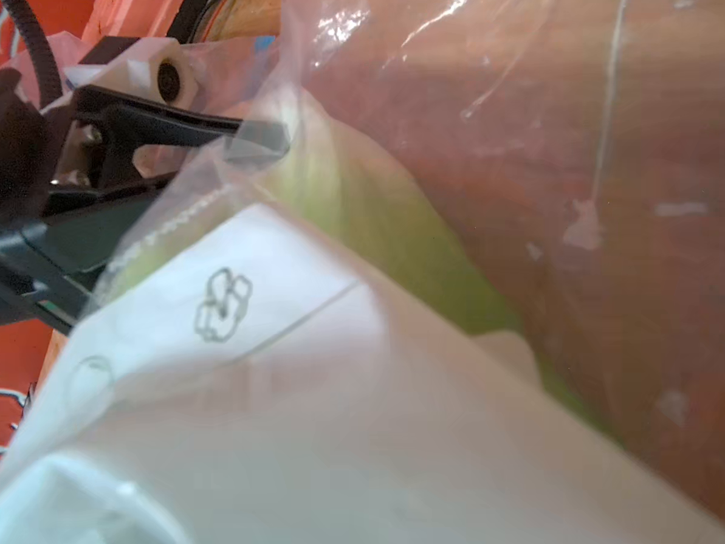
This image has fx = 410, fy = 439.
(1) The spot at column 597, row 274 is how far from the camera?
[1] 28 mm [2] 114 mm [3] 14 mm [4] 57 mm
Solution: 2
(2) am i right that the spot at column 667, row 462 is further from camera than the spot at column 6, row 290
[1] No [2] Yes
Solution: 1
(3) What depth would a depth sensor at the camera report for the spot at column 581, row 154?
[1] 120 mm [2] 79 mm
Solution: 1
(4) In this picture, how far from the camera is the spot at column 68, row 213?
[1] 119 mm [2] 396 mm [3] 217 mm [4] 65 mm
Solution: 1
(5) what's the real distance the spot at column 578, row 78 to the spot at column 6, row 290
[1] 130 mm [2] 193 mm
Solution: 2
